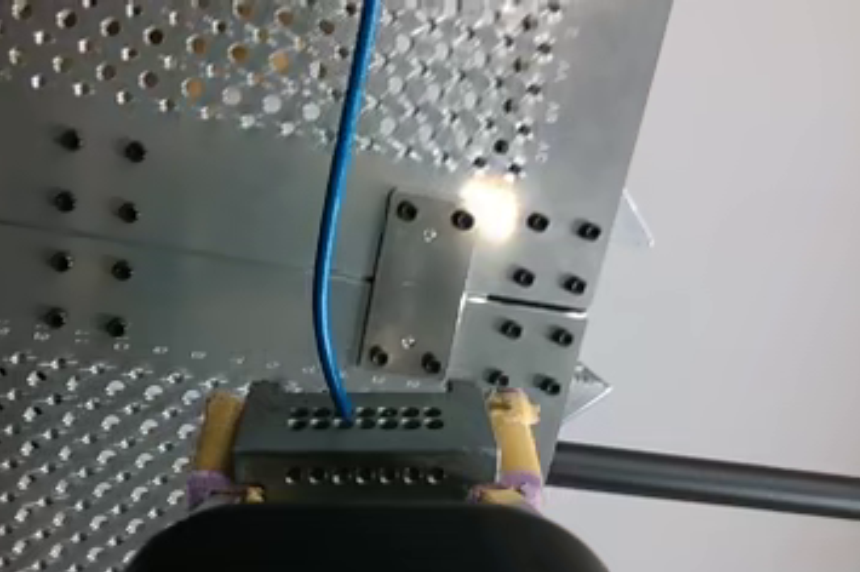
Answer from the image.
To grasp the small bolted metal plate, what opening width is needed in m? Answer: 0.048
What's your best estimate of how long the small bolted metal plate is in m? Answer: 0.096
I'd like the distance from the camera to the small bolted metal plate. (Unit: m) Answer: 0.390
